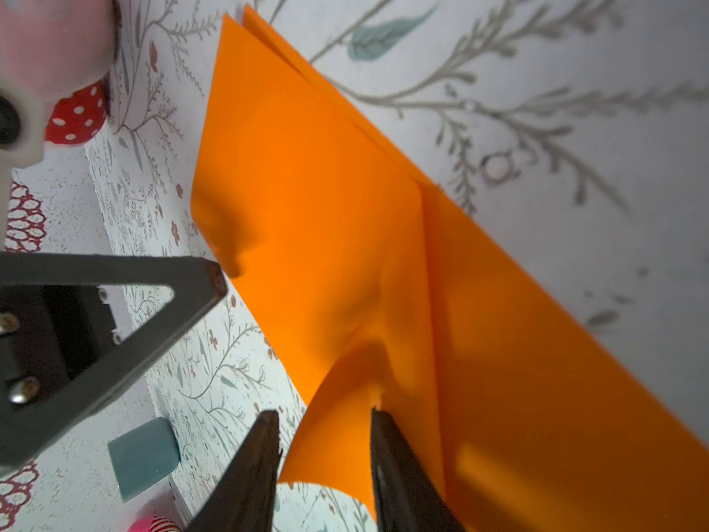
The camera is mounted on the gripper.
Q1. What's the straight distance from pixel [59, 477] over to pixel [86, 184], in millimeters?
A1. 487 millimeters

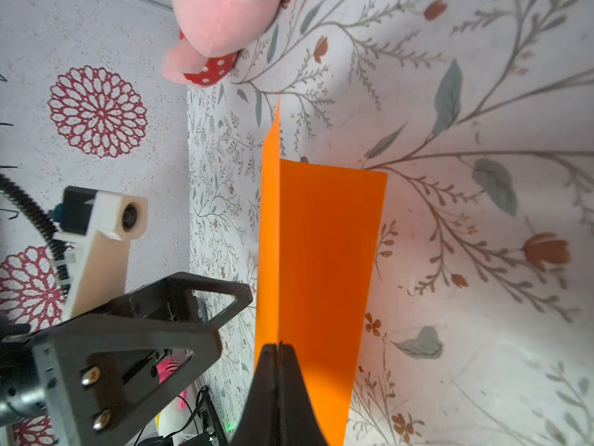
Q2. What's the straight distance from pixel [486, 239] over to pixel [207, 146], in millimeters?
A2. 402 millimeters

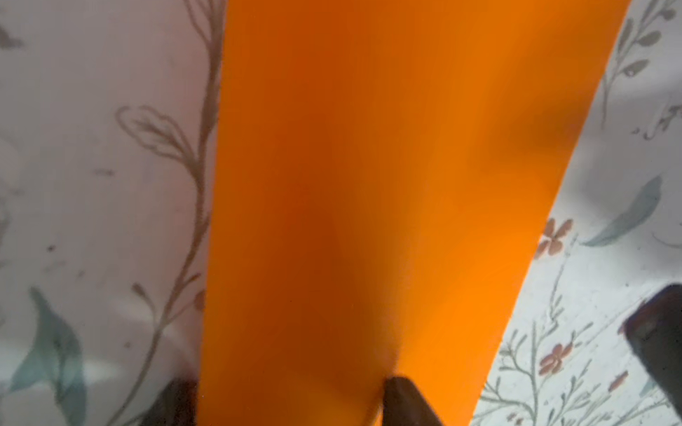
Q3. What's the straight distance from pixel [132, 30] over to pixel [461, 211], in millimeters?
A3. 73 millimeters

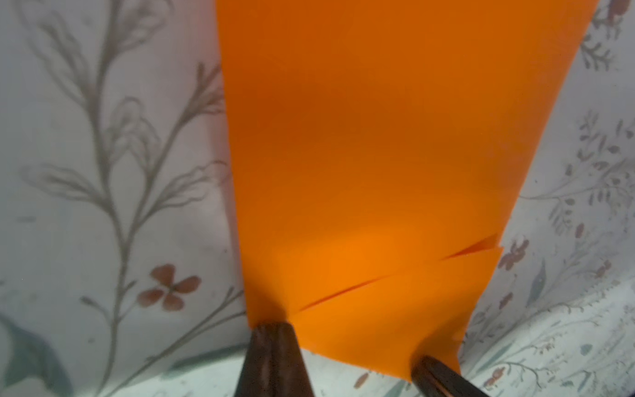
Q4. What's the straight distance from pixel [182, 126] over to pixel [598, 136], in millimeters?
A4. 165 millimeters

